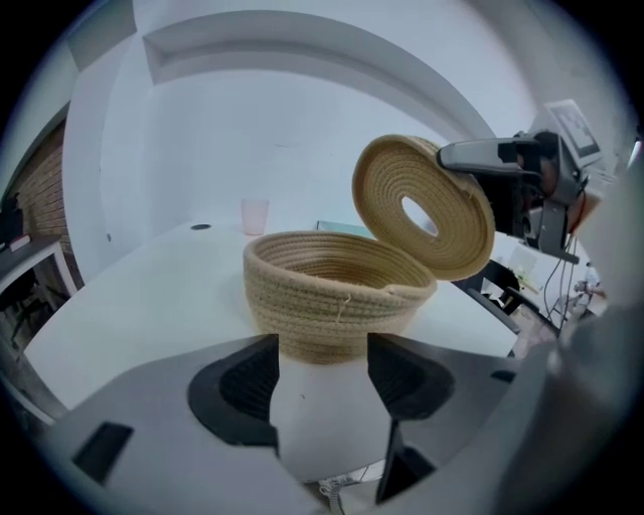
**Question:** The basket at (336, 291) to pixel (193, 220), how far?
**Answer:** 62.5 cm

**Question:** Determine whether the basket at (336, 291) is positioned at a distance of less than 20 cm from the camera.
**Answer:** yes

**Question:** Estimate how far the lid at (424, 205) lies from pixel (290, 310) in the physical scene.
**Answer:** 19.5 cm

